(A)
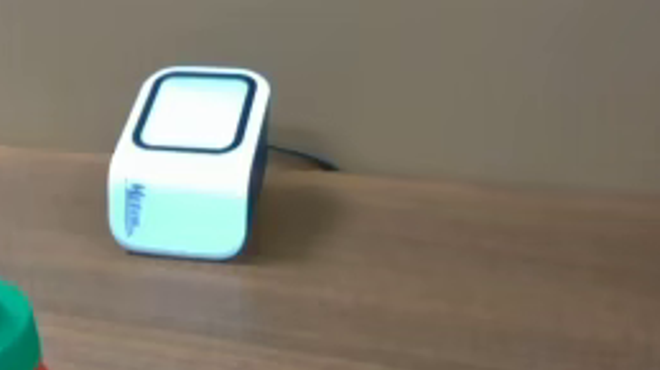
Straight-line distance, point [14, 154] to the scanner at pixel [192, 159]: 24 cm.
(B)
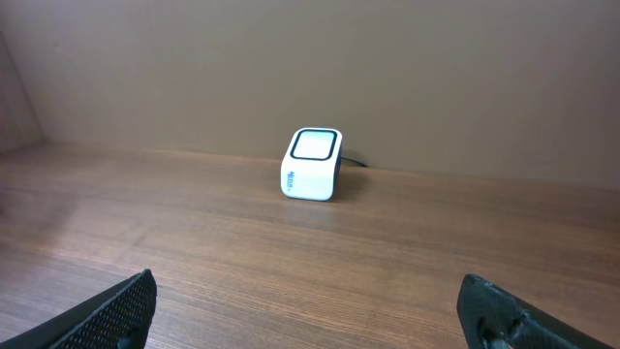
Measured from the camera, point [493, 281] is 35 cm away.
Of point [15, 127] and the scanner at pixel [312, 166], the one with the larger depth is point [15, 127].
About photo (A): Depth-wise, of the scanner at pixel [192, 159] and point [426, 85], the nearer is the scanner at pixel [192, 159].
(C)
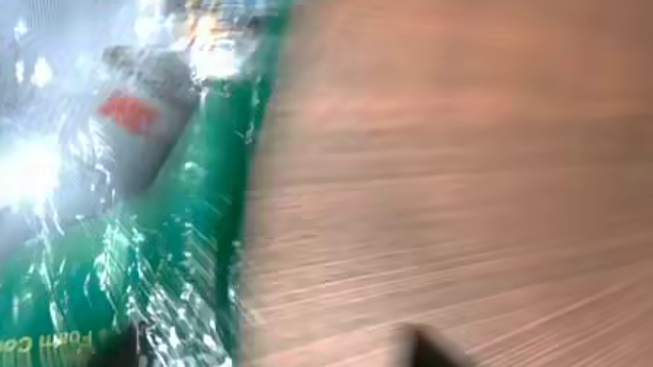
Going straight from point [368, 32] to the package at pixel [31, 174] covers 11 cm.
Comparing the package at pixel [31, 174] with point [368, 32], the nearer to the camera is the package at pixel [31, 174].
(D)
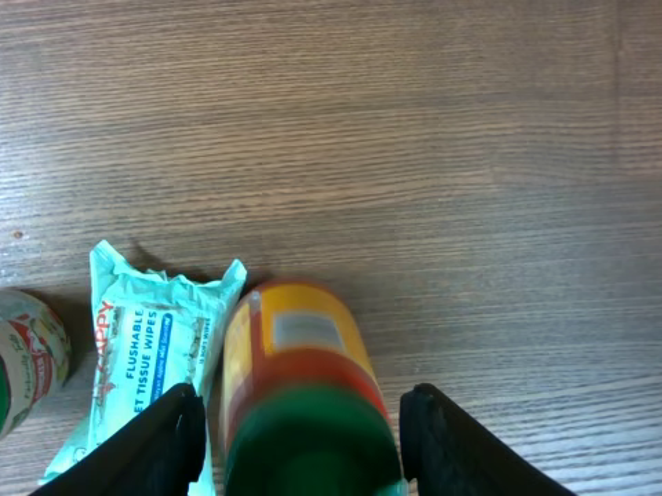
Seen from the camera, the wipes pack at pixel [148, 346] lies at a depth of 20 cm.
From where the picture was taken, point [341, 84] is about 24 cm away.
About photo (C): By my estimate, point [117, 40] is 11 cm from the camera.
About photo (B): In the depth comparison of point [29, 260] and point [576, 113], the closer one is point [29, 260].
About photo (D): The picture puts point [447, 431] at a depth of 7 cm.
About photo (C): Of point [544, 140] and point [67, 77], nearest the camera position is point [67, 77].
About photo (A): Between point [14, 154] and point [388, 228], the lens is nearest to point [388, 228].
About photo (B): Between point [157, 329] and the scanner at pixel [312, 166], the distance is 31 cm.
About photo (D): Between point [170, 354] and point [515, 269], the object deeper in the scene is point [515, 269].
